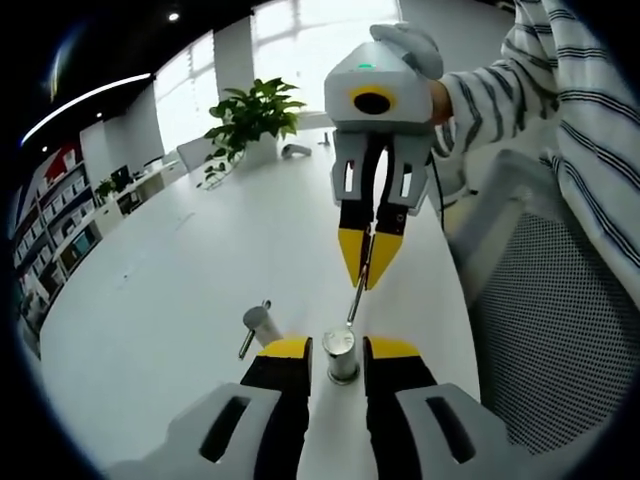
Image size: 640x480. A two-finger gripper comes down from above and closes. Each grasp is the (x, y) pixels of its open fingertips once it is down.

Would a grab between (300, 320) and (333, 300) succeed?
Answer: No

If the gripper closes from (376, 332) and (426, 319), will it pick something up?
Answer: No

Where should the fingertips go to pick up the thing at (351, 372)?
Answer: [[312, 362], [370, 353]]

